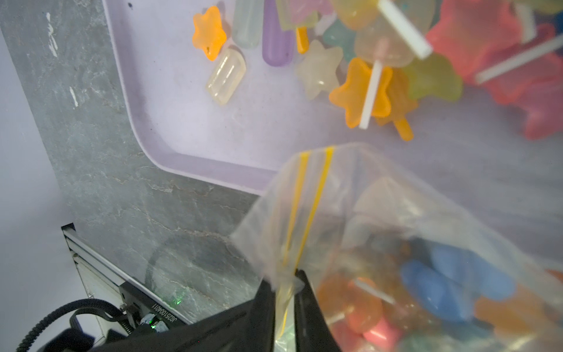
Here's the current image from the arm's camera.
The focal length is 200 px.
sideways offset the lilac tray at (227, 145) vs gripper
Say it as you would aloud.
four centimetres left
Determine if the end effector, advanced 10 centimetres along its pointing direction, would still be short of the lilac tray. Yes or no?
no
